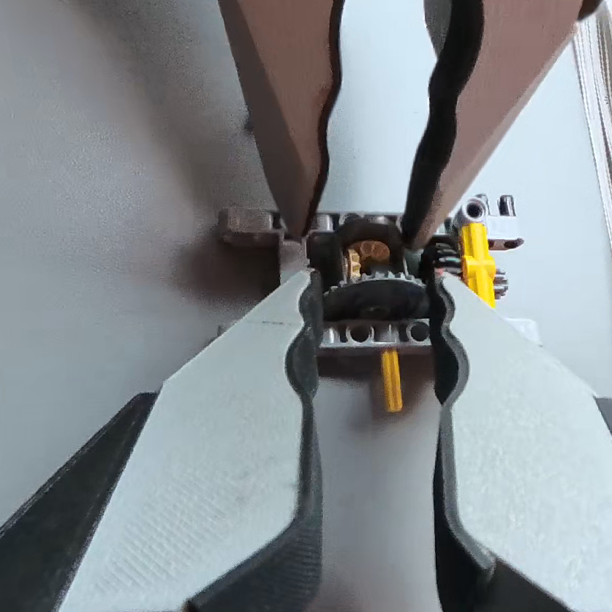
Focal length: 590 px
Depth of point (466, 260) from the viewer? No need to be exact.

roughly 15 centimetres

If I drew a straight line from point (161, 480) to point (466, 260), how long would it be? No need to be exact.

roughly 10 centimetres

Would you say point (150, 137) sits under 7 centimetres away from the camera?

no

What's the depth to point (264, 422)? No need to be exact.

roughly 9 centimetres

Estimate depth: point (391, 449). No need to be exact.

roughly 15 centimetres

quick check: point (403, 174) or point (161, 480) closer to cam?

point (161, 480)

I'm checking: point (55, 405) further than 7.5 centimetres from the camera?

yes

